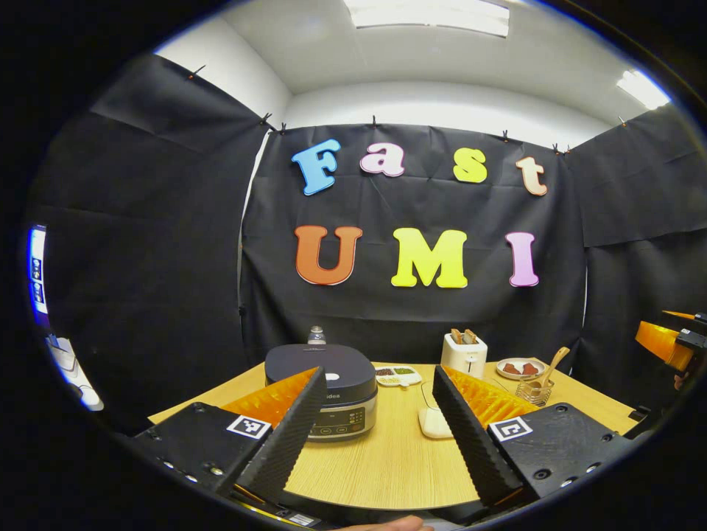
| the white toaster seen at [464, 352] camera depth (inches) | 21.6 |
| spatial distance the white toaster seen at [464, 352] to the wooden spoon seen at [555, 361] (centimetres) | 25.9 |
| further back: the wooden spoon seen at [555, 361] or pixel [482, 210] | pixel [482, 210] |
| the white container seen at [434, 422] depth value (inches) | 15.0 |
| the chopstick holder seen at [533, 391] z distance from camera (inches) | 12.8 |
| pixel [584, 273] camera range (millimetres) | 706 |
